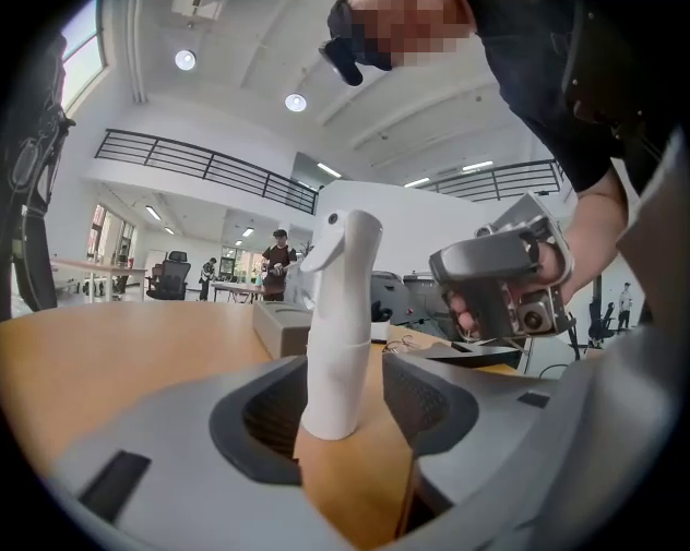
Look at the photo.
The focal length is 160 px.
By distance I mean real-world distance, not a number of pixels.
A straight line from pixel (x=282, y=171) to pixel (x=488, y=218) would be 6.53 meters long.
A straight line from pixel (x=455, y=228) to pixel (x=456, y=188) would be 3.03 meters long.
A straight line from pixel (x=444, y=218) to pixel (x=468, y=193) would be 2.74 meters long.
